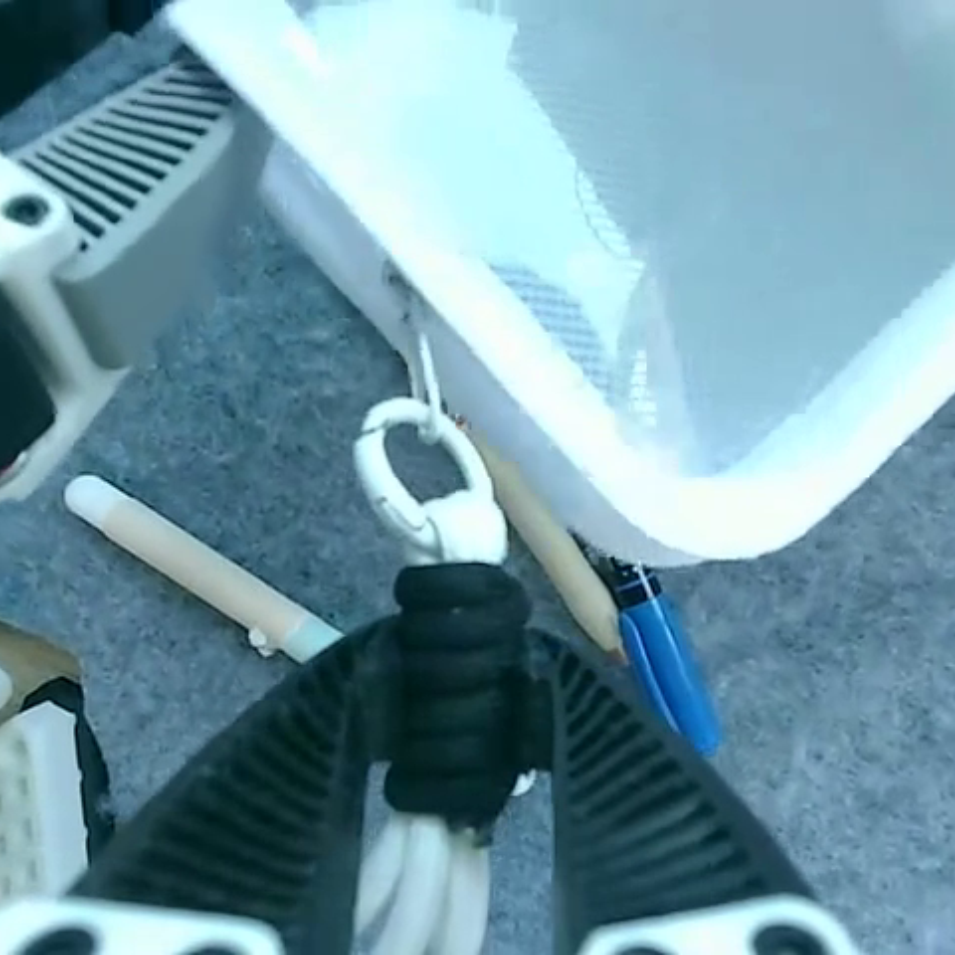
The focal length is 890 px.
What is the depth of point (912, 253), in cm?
20.7
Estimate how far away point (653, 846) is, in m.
0.086
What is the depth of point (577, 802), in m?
0.093
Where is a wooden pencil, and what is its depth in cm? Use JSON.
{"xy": [548, 548], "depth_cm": 22.1}
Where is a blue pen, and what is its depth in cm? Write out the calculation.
Location: (667, 667)
Endpoints: (632, 666), (689, 642)
Apparent span = √((689 - 632)² + (666 - 642)²) = 62 px
Actual span ≈ 1.5 cm
Distance = focal length × actual span / apparent span = 890 × 1.5 / 62 = 21.5 cm
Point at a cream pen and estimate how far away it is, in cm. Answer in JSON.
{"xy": [191, 568], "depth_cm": 23.1}
